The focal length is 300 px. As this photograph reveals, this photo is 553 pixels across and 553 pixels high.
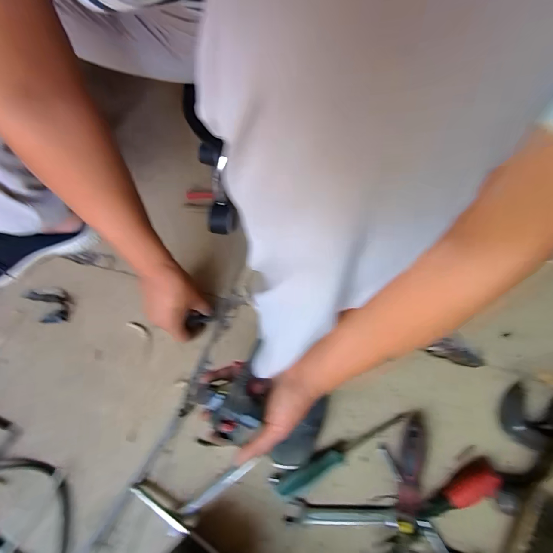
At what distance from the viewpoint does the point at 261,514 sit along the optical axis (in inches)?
14.75

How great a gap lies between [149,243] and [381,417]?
377mm

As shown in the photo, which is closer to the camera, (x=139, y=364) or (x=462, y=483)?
(x=462, y=483)

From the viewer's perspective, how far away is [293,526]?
0.360m

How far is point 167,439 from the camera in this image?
1.355ft

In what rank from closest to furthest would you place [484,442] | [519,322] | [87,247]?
[484,442] → [519,322] → [87,247]

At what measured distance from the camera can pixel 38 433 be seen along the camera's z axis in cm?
41.8

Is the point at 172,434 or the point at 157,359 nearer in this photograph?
the point at 172,434

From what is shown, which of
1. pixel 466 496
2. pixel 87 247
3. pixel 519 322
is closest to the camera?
pixel 466 496

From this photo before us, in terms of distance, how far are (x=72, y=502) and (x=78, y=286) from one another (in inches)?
12.51

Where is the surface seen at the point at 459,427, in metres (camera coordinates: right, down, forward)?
(0.246, 0.203, 0.408)

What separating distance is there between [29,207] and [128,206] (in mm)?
248

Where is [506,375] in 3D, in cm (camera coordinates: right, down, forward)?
(33.1, 14.3, 43.6)

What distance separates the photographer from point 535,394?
418 millimetres

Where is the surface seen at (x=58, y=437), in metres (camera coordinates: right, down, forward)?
(-0.298, 0.219, 0.414)

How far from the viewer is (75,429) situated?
41.9 cm

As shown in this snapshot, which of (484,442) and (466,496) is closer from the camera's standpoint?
(466,496)

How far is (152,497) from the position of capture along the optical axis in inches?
14.76

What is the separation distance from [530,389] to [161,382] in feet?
1.718

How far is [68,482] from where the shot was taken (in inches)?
15.29

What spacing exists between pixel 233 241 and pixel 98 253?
250 millimetres

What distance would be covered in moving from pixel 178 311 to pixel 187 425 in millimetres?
159

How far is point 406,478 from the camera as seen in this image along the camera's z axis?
36.8 cm
